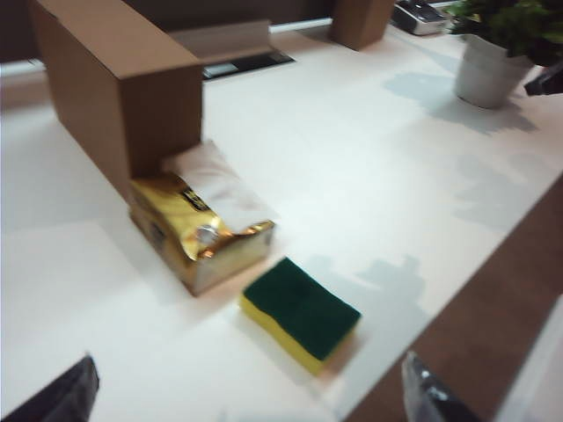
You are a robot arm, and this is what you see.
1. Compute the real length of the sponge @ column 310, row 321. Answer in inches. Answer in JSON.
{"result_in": 3.9}
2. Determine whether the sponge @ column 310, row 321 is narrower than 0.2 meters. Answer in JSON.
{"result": true}
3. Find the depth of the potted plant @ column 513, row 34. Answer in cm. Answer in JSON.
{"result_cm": 76.4}
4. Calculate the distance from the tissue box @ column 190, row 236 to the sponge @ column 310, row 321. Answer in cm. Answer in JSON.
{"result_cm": 14.0}
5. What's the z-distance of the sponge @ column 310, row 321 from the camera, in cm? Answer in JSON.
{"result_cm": 37.8}
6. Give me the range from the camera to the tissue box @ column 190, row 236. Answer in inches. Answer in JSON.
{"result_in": 15.2}
